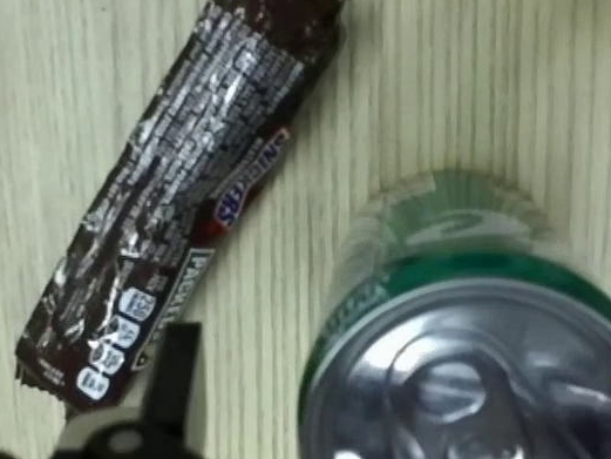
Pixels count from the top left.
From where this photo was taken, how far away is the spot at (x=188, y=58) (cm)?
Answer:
19.4 centimeters
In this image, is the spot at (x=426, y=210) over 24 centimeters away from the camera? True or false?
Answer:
false
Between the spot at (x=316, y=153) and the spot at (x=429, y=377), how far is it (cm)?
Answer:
10.8 centimeters
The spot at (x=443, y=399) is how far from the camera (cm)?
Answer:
12.5 centimeters
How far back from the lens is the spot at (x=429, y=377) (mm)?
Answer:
125 millimeters
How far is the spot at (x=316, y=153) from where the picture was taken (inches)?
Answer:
8.8 inches
